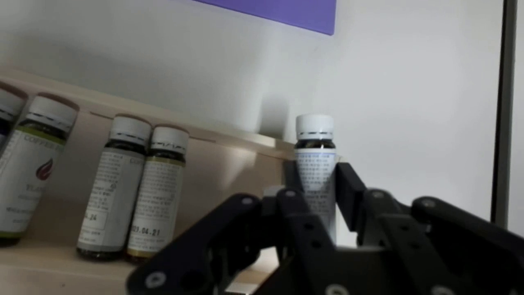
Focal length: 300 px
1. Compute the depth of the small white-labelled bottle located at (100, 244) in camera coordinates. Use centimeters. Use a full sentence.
The camera is separated from the small white-labelled bottle located at (100, 244) by 16.1 cm.
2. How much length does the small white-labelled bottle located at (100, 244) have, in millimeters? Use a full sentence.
End to end, the small white-labelled bottle located at (100, 244) spans about 80 mm.
